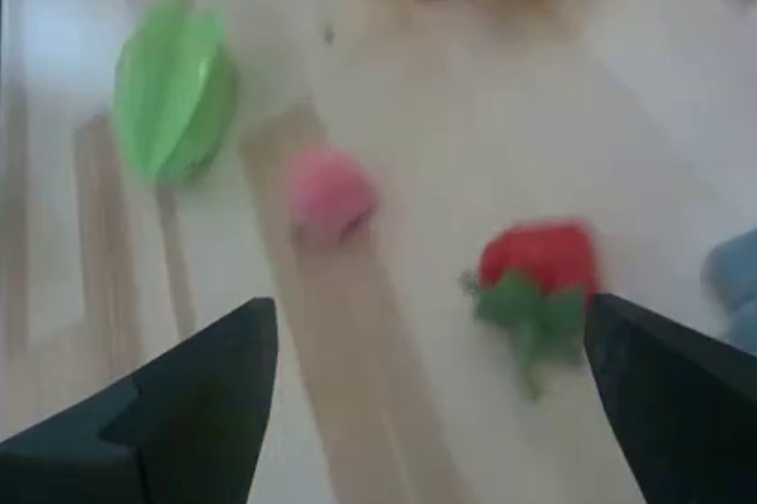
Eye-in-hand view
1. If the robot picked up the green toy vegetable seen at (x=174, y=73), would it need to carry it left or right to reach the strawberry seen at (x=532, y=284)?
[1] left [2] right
[2]
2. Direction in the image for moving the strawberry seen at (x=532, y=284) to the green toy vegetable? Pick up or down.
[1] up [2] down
[1]
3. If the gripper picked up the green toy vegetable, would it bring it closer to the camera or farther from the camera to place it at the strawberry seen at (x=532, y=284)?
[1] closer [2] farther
[1]
